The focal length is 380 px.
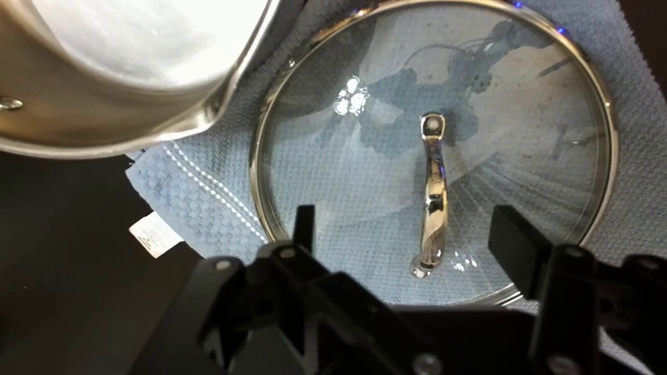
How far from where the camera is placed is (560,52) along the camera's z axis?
0.778 feet

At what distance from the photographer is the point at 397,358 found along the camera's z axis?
71mm

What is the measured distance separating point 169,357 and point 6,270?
0.38 m

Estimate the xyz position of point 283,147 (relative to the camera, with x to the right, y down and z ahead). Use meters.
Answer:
(-0.038, -0.030, 0.281)

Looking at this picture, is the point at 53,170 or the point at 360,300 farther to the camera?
the point at 53,170

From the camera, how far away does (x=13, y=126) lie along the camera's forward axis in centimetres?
19.0

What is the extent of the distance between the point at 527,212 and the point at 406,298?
0.12 m

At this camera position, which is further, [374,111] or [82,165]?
[82,165]

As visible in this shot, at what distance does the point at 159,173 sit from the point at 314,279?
0.23 meters

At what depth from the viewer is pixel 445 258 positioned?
307mm

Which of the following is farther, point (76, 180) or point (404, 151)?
point (76, 180)

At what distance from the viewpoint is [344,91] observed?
26.0cm

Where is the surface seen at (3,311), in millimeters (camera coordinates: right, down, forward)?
(-322, 119, 372)

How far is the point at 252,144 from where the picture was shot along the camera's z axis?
281mm

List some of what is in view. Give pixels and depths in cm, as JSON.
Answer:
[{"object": "arched shiny handle", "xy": [434, 203], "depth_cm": 27.8}]

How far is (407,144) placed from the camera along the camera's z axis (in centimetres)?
27.1

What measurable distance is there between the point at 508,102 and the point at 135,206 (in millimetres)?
292

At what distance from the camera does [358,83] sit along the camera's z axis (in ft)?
0.84
